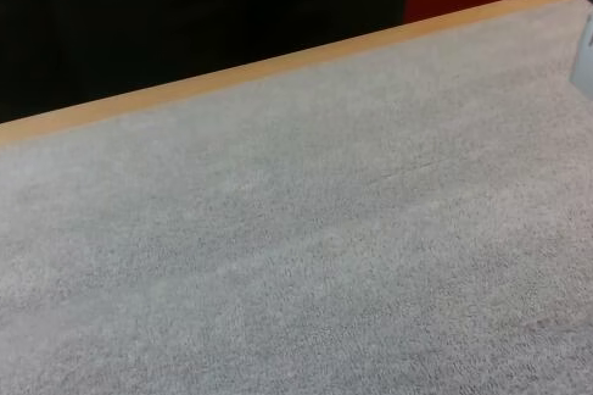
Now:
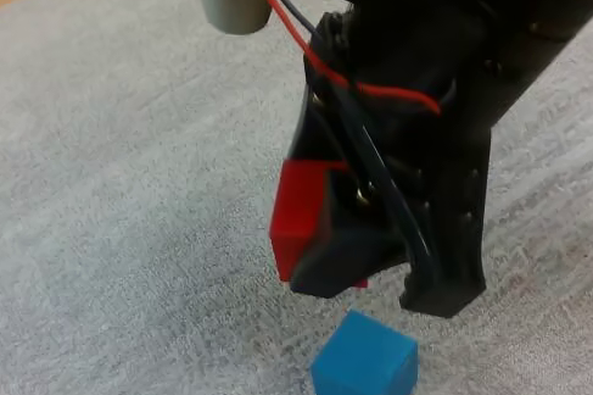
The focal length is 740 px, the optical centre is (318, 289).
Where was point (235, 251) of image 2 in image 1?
[436, 332]
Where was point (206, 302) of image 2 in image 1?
[396, 375]
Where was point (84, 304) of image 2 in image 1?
[276, 348]
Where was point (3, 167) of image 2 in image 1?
[231, 211]
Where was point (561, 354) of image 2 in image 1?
out of view
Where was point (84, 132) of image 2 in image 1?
[312, 195]
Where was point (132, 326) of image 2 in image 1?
[317, 380]
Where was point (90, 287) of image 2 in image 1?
[285, 334]
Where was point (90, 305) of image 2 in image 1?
[282, 351]
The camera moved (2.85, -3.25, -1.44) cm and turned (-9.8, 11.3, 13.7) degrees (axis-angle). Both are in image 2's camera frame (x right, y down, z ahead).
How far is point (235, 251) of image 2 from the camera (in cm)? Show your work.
Same point in image 1: (436, 332)
Lens distortion: small
Without the rotation = (436, 332) rotated by (9.8, -11.3, -13.7) degrees = (282, 194)
Shift in y = 194 - 251 = -57 px
Pixels from centre = 194 - 289 = -95 px
Depth = (focal length × move down - pixels from centre × move ahead) / shift = (740 × (-3.25) - (-95) × (-1.44)) / (-57) = (-2405 - 136.8) / (-57) = -2541.8 / (-57) = 44.6 cm
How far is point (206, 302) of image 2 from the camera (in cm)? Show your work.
Same point in image 1: (396, 375)
Lens distortion: small
Without the rotation = (396, 375) rotated by (9.8, -11.3, -13.7) degrees = (254, 245)
Shift in y = 245 - 302 = -57 px
Pixels from centre = 245 - 289 = -44 px
Depth = (focal length × move down - pixels from centre × move ahead) / shift = (740 × (-3.25) - (-44) × (-1.44)) / (-57) = (-2405 - 63.36) / (-57) = -2468.36 / (-57) = 43.3 cm
